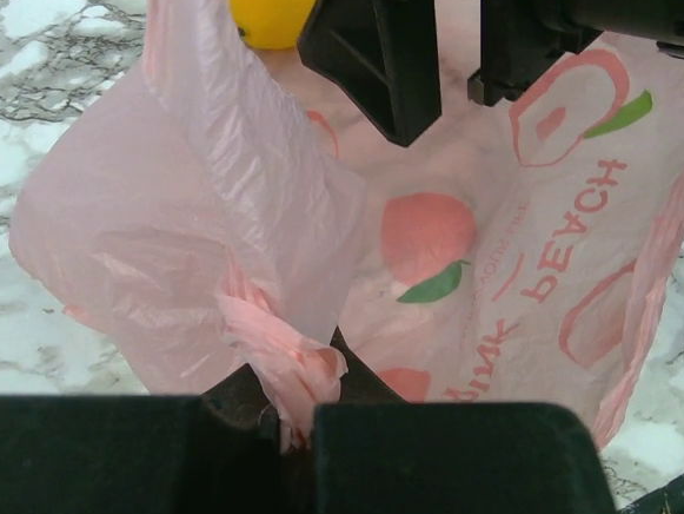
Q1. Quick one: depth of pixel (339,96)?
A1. Roughly 331 mm.

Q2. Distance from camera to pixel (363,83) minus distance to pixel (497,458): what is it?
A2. Pixel (363,83) is farther by 147 mm.

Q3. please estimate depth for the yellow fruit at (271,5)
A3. 287 mm from the camera.

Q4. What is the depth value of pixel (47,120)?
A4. 300 mm from the camera.

